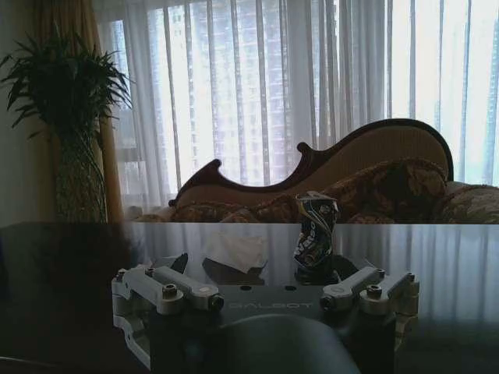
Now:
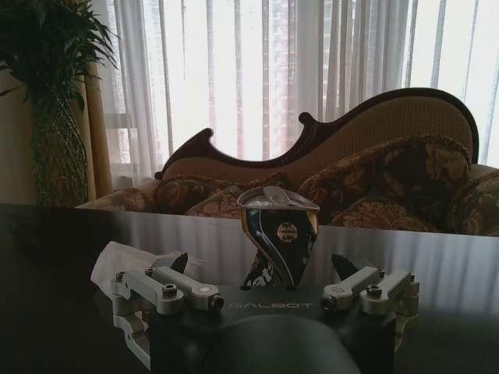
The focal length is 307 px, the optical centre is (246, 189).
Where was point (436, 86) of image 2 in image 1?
[414, 117]
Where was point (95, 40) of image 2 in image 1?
[113, 86]
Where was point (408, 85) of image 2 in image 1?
[391, 117]
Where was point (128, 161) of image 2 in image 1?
[137, 192]
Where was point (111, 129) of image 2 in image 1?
[122, 163]
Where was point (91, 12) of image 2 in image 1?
[111, 63]
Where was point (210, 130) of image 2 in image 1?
[219, 160]
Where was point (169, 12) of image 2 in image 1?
[176, 58]
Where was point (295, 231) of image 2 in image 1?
[330, 209]
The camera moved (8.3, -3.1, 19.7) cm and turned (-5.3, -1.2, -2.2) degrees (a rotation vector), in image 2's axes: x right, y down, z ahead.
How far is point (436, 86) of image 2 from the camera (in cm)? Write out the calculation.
Match in image 1: (414, 117)
Lens distortion: small
Corrected for the turn = (414, 117) rotated by (5.3, 1.2, 2.2) degrees = (430, 92)
Disparity in x = 430 − 436 = -6 px, too small to triangulate
Estimated depth ≈ 187.9 cm
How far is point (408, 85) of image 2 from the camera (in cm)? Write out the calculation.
Match in image 1: (391, 117)
Lens distortion: small
Corrected for the turn = (391, 117) rotated by (5.3, 1.2, 2.2) degrees = (406, 91)
Disparity in y = 91 − 85 = 6 px, too small to triangulate
Estimated depth ≈ 192.6 cm
